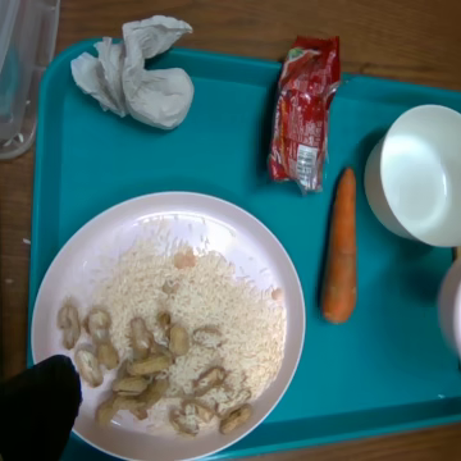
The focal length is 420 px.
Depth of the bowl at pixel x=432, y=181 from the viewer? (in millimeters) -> ~381 millimeters
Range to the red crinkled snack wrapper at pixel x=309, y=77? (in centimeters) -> ~34.1 centimeters
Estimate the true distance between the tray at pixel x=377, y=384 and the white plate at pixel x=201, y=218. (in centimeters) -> ~20.7 centimeters
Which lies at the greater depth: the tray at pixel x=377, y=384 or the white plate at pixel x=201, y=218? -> the tray
